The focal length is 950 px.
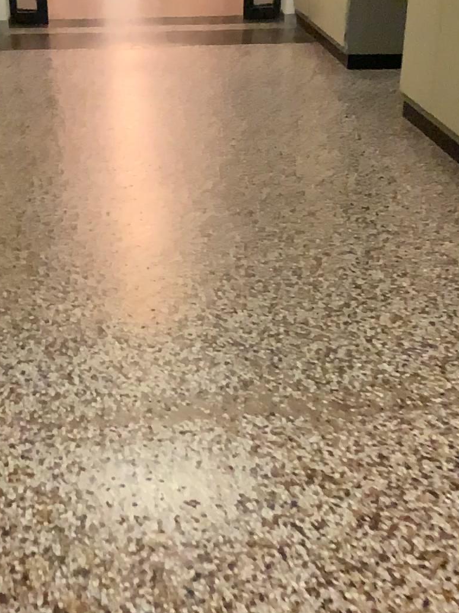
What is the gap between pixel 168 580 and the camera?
1.97 metres

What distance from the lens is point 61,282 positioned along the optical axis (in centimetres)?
336

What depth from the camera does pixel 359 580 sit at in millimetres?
1989

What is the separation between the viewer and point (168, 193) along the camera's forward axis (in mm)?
4216

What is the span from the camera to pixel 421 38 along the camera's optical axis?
16.0ft

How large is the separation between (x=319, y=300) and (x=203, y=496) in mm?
1163

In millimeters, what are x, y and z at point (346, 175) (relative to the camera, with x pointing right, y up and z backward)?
(541, 606, -4460)

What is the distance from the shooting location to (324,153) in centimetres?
476

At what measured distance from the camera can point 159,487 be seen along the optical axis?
7.47 feet

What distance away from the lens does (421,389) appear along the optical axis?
8.88 ft

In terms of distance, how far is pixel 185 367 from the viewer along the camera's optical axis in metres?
2.82

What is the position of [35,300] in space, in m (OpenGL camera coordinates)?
(-0.67, 0.02, -3.22)

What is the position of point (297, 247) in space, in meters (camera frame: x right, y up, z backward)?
(0.26, 0.23, -3.68)

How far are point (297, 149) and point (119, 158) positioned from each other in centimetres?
90
